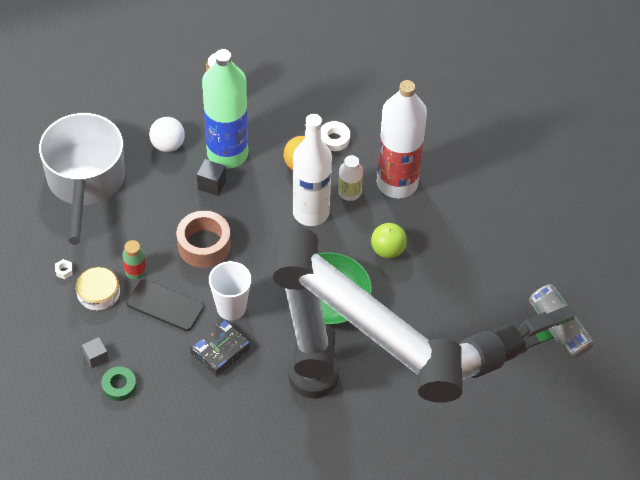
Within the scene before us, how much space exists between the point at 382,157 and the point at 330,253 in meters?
0.230

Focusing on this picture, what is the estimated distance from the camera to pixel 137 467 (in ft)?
9.334

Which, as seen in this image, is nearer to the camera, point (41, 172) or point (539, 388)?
point (539, 388)

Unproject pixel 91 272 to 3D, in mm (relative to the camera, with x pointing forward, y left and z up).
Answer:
(3043, 453, -64)

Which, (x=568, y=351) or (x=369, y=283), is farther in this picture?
(x=369, y=283)

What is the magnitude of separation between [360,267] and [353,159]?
0.234m

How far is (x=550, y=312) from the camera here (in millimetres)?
2695

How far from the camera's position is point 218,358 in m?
2.946

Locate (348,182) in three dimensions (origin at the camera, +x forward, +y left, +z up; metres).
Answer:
(3.146, -0.058, 0.118)

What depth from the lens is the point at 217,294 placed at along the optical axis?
9.646 feet

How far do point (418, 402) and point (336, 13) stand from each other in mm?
1009

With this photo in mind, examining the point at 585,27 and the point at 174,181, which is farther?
the point at 585,27

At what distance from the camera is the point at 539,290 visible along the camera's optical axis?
274.7 cm

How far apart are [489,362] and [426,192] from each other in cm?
70.2

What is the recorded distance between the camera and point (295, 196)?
310.6cm

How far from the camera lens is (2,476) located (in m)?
2.829

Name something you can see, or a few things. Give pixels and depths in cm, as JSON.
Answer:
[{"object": "cup", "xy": [230, 289], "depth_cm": 303.9}, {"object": "phone", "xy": [165, 305], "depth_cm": 303.5}]

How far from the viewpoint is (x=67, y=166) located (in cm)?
322.8
